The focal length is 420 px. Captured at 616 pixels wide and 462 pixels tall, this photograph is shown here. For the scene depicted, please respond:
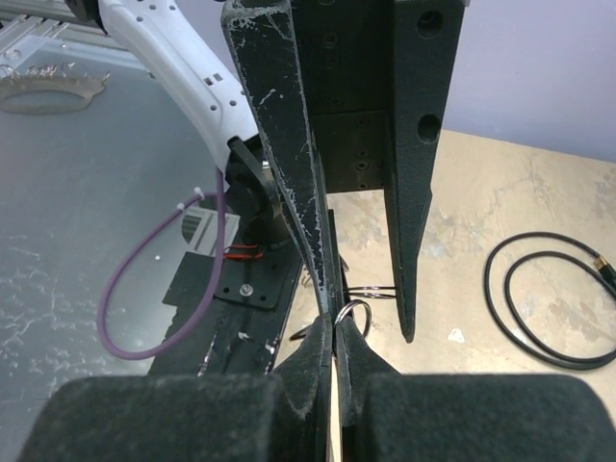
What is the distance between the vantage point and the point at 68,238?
19.29 inches

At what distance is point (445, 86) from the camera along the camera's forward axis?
130 mm

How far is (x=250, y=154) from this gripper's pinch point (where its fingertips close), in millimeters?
255

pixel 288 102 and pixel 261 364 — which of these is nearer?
pixel 288 102

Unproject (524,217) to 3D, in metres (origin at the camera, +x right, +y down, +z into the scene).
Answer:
(0.286, -0.019, 0.531)

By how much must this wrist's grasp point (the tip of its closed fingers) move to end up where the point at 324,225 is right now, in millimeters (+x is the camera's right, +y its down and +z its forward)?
(-4, -30, 5)

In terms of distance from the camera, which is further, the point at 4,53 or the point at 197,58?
the point at 4,53

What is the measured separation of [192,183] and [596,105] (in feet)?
1.871

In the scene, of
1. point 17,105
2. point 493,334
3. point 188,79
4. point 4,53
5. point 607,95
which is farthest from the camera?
point 4,53

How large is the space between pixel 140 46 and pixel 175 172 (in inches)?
7.03

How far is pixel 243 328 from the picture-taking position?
0.432 meters

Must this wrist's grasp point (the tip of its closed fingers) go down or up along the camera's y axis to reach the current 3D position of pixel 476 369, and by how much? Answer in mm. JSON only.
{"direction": "down", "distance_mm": 113}

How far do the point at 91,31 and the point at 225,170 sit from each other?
532 millimetres

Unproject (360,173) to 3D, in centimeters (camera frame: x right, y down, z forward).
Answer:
(2.3, -2.5, 18.3)

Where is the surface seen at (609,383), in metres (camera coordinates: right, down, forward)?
(0.311, 0.157, 0.401)

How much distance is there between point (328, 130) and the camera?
16.4 centimetres

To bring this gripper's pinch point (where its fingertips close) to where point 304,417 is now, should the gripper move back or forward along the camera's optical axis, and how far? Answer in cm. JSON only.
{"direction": "back", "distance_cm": 10.4}

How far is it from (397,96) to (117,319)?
1.298 feet

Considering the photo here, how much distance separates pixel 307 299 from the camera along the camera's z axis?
1.501 ft

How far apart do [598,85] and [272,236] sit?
49.2cm

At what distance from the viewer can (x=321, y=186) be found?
0.495 ft

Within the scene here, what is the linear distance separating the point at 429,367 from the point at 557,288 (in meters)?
0.193

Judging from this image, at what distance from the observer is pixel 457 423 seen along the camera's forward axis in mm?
31

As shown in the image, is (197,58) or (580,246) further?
(580,246)

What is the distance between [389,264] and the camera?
0.484 meters

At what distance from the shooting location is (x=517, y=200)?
1.798ft

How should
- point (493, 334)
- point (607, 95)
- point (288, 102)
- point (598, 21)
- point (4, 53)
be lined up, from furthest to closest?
point (4, 53)
point (607, 95)
point (598, 21)
point (493, 334)
point (288, 102)
